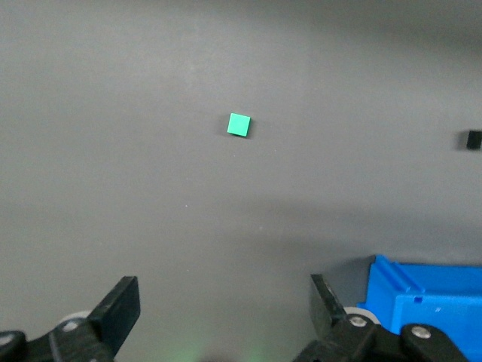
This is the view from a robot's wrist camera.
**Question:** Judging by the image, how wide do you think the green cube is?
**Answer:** 0.038 meters.

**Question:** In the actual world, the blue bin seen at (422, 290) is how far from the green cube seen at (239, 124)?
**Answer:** 0.416 meters.

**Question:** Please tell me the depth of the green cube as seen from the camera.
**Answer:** 0.531 meters.

